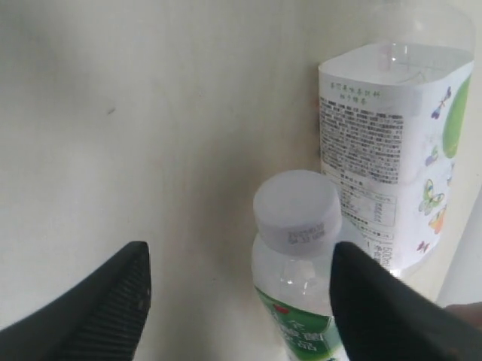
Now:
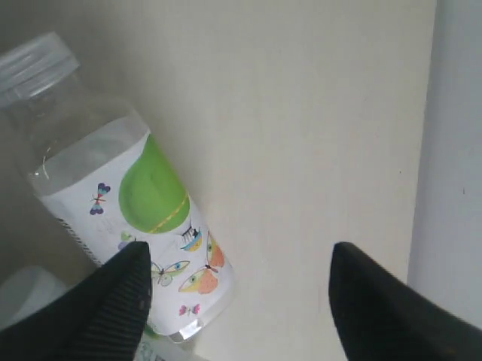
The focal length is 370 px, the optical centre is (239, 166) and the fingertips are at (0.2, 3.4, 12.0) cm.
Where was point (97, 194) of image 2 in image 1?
[444, 97]
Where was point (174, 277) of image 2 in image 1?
[434, 207]
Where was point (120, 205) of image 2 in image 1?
[447, 115]
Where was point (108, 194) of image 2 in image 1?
[448, 100]
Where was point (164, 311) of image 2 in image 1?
[410, 243]
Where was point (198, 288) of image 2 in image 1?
[435, 226]
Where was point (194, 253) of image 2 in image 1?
[448, 189]
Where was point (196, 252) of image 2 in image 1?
[449, 189]
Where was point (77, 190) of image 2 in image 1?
[437, 86]
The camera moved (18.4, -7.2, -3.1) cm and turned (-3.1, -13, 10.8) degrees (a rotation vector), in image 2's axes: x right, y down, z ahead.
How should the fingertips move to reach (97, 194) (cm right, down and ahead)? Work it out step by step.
Same point in image 1: (444, 97)
Lens distortion: small
With the camera's turn undone = (444, 97) rotated by (3.1, 13, -10.8) degrees = (553, 9)
Parallax in x = 553 - 97 = 456 px
Pixels from centre = 553 - 239 = 314 px
Depth = (focal length * move right - pixels from centre * move ahead) / parallax = (370 * 18.4 - 314 * (-3.1)) / 456 = (6808 - (-973.4)) / 456 = 7781.4 / 456 = 17.1 cm
Right of the camera = (x - centre x) * depth / focal length = (97 - 239) * 17.1 / 370 = -6.6 cm
Down from the camera = (y - centre y) * depth / focal length = (194 - 166) * 17.1 / 370 = 1.3 cm
From the fingertips = (right, down, depth) - fingertips = (-6.6, 1.3, 17.1) - (0.2, 3.4, 12.0) = (-6.8, -2.1, 5.1) cm
Between the fingers? no
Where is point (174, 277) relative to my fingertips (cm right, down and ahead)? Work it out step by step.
Same point in image 1: (434, 207)
Lens distortion: small
With the camera's turn undone = (434, 207) rotated by (3.1, 13, -10.8) degrees = (561, 140)
Parallax in x = 561 - 174 = 387 px
Pixels from centre = 561 - 239 = 322 px
Depth = (focal length * move right - pixels from centre * move ahead) / parallax = (370 * 18.4 - 322 * (-3.1)) / 387 = (6808 - (-998.2)) / 387 = 7806.2 / 387 = 20.2 cm
Right of the camera = (x - centre x) * depth / focal length = (174 - 239) * 20.2 / 370 = -3.5 cm
Down from the camera = (y - centre y) * depth / focal length = (277 - 166) * 20.2 / 370 = 6.1 cm
From the fingertips = (right, down, depth) - fingertips = (-3.5, 6.1, 20.2) - (0.2, 3.4, 12.0) = (-3.7, 2.7, 8.2) cm
Between the fingers? no
